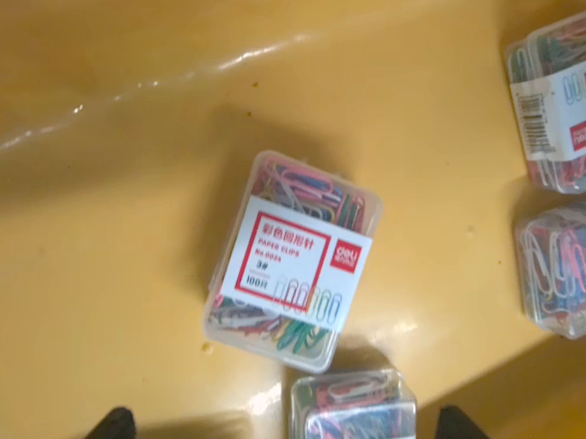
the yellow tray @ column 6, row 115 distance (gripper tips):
14 cm
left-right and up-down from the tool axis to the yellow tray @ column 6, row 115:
10 cm left, 5 cm up
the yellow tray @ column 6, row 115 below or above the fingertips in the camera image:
above
